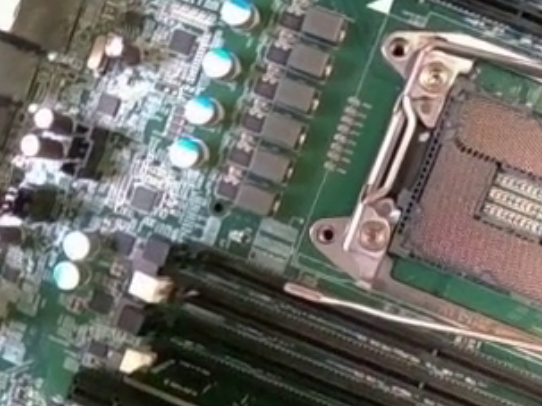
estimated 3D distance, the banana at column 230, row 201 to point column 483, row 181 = Not in frame.
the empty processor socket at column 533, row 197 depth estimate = 191 mm.
